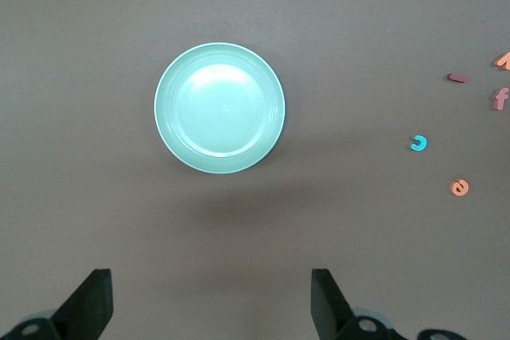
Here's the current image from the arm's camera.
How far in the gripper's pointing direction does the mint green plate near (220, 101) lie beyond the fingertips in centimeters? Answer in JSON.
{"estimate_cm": 36.9}
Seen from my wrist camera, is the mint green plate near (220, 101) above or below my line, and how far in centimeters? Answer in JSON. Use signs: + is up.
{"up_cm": 10.3}
